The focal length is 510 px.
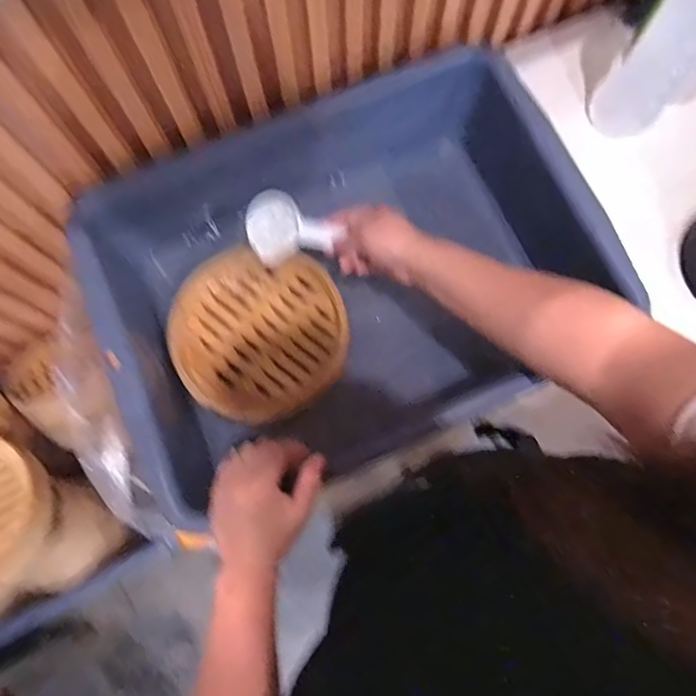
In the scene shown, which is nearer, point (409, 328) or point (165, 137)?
point (165, 137)

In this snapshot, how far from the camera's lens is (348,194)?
0.706 metres

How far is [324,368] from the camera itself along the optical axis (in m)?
0.610

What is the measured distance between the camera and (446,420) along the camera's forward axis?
623mm

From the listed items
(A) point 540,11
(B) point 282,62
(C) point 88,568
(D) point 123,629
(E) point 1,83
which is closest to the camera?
(E) point 1,83

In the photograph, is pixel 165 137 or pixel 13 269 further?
pixel 13 269

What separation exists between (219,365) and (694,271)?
54.8cm

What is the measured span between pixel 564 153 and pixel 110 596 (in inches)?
54.19

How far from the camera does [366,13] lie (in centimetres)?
52.8

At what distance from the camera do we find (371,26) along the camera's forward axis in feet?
1.788

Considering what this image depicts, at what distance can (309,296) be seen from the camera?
0.628 metres

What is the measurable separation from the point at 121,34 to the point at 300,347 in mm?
350

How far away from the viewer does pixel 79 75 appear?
1.481 feet

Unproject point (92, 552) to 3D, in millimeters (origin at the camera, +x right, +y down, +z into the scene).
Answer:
(-372, 298, 740)

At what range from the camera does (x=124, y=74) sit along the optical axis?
0.469 metres

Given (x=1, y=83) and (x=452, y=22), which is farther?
(x=452, y=22)

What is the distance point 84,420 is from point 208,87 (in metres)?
0.433

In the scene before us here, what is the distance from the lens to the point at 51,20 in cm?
40.0

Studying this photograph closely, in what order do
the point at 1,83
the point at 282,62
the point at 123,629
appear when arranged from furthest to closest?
1. the point at 123,629
2. the point at 282,62
3. the point at 1,83

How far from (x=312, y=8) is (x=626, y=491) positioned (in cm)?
51.1

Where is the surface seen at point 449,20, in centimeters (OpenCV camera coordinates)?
(11.8, -38.0, 58.9)

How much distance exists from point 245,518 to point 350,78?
499mm

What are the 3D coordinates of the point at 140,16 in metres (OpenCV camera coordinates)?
(-0.174, -0.279, 0.427)
